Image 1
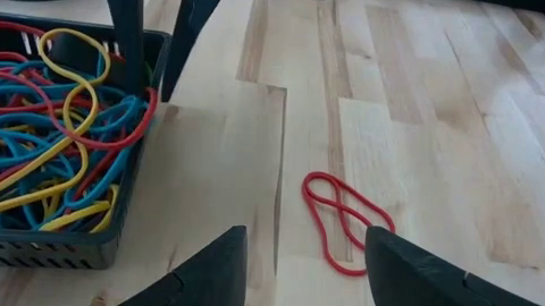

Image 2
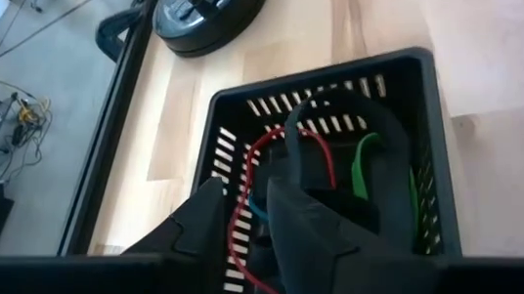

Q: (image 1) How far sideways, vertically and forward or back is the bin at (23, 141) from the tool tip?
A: 124 mm left / 15 mm up / 63 mm forward
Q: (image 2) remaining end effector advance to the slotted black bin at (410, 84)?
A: about 45 mm
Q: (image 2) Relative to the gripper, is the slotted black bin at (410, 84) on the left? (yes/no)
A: no
